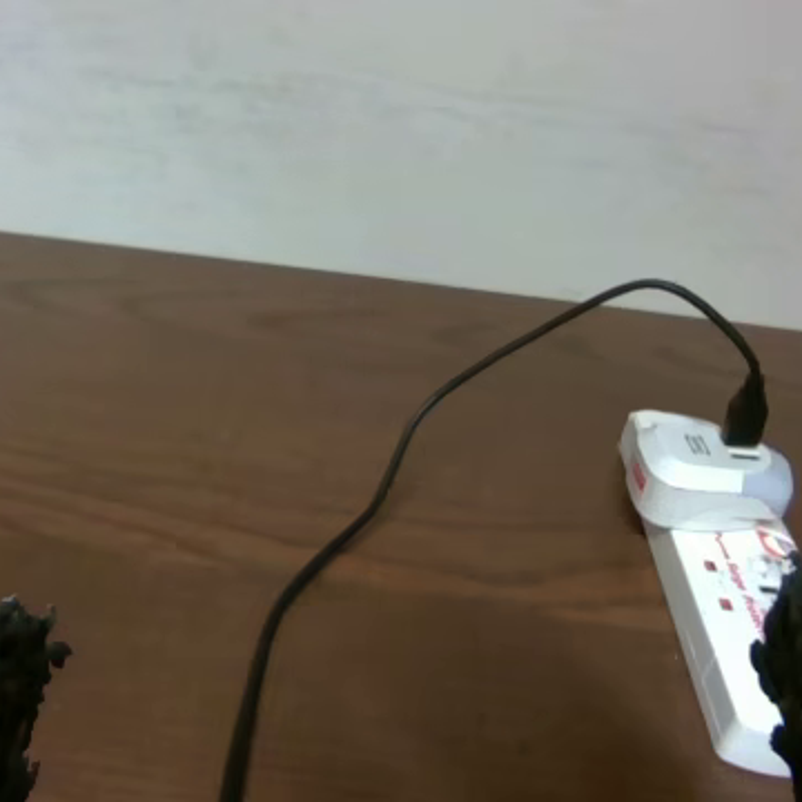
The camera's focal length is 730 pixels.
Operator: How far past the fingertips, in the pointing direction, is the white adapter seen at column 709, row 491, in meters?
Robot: around 0.205 m
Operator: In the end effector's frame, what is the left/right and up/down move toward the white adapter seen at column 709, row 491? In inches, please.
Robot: 5.7 in right; 4.0 in down
